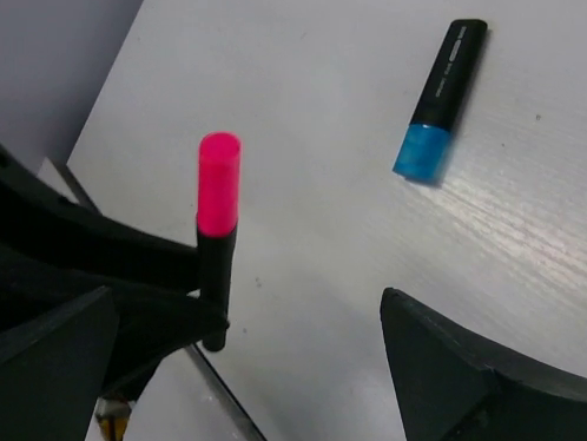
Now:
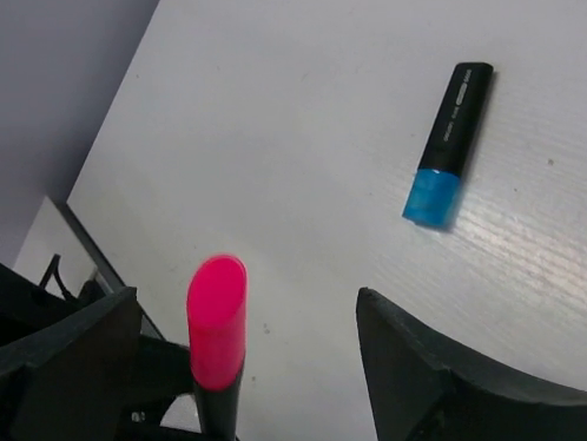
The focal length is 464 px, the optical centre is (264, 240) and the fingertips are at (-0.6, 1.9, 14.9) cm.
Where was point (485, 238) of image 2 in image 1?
[471, 192]
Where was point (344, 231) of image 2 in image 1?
[336, 187]
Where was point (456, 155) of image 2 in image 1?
[447, 110]
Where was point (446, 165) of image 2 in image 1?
[437, 121]
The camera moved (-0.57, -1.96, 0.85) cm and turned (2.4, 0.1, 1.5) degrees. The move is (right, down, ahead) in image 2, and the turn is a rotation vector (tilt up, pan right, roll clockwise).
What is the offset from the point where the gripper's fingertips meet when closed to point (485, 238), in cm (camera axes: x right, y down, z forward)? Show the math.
In image 1: (471, 192)
Lens distortion: small
Without the rotation = (471, 192) rotated by (-2.4, -0.1, -1.5) degrees = (468, 206)
Shift in y = 206 - 238 = -32 px
Pixels from centre = 206 - 240 = -34 px
Depth = (focal length * move down - pixels from centre * move ahead) / shift = (464 * (-1.96) - (-34) * 0.85) / (-32) = (-909.44 - (-28.9)) / (-32) = -880.54 / (-32) = 27.5 cm
Right of the camera = (x - centre x) * depth / focal length = (485 - 264) * 27.5 / 464 = 13.1 cm
Down from the camera = (y - centre y) * depth / focal length = (238 - 240) * 27.5 / 464 = -0.1 cm
From the fingertips = (right, down, depth) - fingertips = (13.1, -0.1, 27.5) - (-0.6, 1.9, 14.9) = (13.7, -2.0, 12.6) cm
Between the fingers? no
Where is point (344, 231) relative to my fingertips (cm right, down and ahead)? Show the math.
In image 1: (336, 187)
Lens distortion: small
Without the rotation = (336, 187) rotated by (-2.4, -0.1, -1.5) degrees = (334, 205)
Shift in y = 205 - 231 = -26 px
Pixels from centre = 205 - 240 = -35 px
Depth = (focal length * move down - pixels from centre * move ahead) / shift = (464 * (-1.96) - (-35) * 0.85) / (-26) = (-909.44 - (-29.75)) / (-26) = -879.69 / (-26) = 33.8 cm
Right of the camera = (x - centre x) * depth / focal length = (344 - 264) * 33.8 / 464 = 5.8 cm
Down from the camera = (y - centre y) * depth / focal length = (231 - 240) * 33.8 / 464 = -0.7 cm
From the fingertips = (right, down, depth) - fingertips = (5.8, -0.7, 33.8) - (-0.6, 1.9, 14.9) = (6.4, -2.6, 18.9) cm
Between the fingers? no
